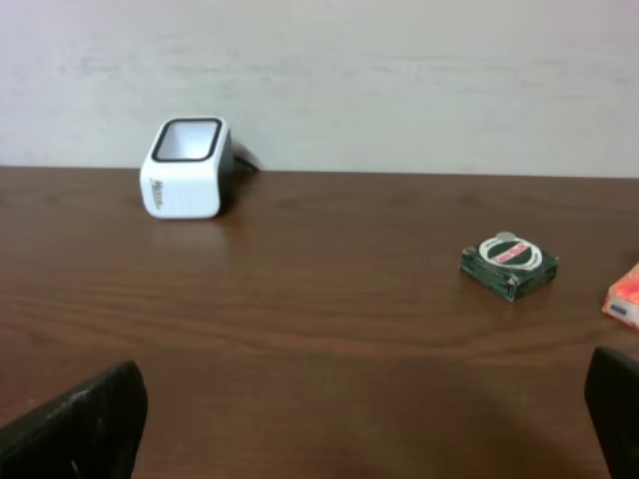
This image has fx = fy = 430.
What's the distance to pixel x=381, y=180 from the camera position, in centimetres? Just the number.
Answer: 59.4
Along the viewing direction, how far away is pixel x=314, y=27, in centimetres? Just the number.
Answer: 53.3
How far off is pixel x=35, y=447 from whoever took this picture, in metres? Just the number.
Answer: 0.068
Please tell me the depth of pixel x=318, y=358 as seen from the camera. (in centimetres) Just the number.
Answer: 32.4
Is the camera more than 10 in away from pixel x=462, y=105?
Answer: yes
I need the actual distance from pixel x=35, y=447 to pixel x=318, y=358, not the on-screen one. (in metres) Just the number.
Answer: 0.266
